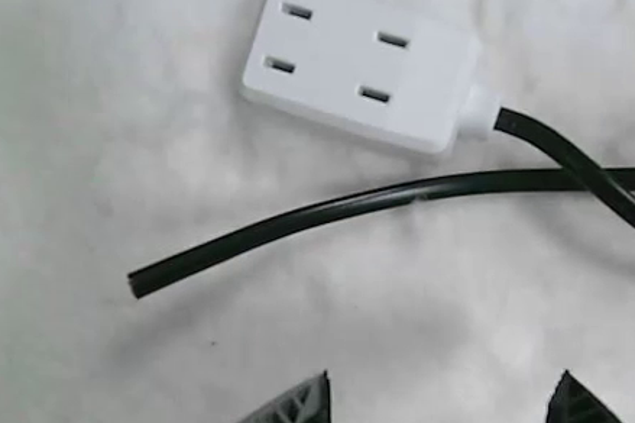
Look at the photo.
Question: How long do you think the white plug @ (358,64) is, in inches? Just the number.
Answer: 2.2

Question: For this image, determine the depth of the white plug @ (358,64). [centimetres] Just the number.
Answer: 13.8

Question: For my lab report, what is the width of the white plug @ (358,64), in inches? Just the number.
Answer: 1.1

